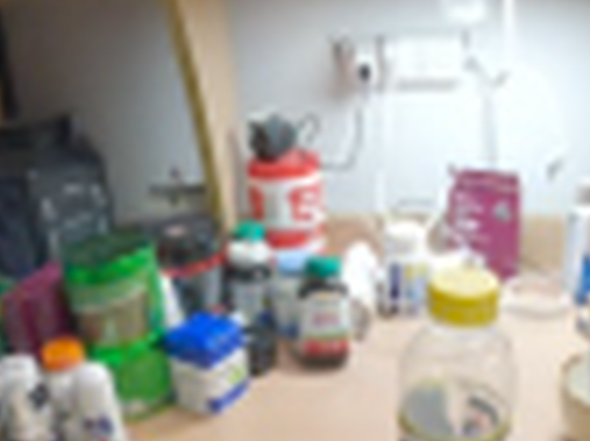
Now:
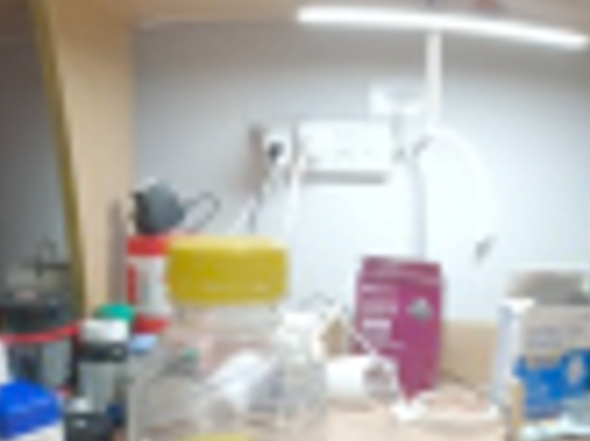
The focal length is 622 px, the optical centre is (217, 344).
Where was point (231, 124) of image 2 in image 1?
[315, 40]
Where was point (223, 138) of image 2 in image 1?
[309, 53]
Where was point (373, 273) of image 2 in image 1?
[462, 183]
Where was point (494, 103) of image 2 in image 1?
[549, 16]
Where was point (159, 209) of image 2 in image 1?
[277, 138]
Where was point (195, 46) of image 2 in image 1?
out of view
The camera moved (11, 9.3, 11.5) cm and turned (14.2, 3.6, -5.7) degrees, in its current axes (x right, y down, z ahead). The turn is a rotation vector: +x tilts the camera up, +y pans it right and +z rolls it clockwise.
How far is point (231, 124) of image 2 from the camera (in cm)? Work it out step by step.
Same point in image 1: (315, 40)
Lens distortion: too large to triangulate
Depth by eye ≈ 87.1 cm
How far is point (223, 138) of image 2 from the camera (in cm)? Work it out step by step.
Same point in image 1: (309, 53)
Lens distortion: too large to triangulate
Depth by eye ≈ 87.8 cm
